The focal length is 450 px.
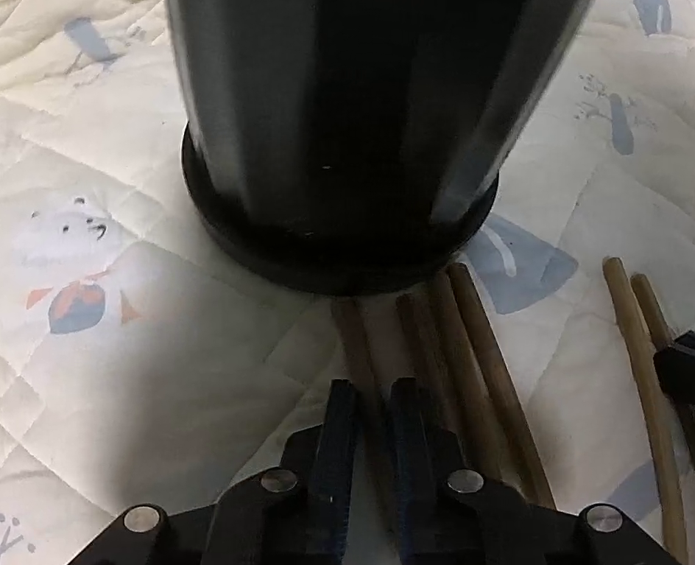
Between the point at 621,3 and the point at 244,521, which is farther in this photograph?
the point at 621,3

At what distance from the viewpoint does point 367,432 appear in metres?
0.124

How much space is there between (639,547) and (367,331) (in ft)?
0.318

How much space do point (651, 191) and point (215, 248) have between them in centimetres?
19.3

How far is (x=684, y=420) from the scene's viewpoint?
0.428ft

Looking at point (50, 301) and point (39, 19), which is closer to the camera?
point (50, 301)

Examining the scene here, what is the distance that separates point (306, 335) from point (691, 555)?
0.163 metres

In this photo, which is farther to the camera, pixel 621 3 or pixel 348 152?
pixel 621 3

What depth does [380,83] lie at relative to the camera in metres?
0.073

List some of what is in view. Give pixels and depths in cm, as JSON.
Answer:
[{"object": "pot", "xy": [367, 78], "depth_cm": 7.2}]

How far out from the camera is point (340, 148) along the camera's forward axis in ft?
0.293

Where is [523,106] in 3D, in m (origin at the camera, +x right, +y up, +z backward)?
(0.039, 0.039, -0.091)

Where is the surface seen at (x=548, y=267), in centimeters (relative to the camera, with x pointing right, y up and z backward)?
(7.3, 0.5, -15.4)

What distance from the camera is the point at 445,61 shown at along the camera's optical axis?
0.068 m

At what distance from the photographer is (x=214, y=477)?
11.5cm

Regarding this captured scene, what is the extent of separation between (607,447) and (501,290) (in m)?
0.066

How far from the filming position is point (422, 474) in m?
0.083

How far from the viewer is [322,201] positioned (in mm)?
107
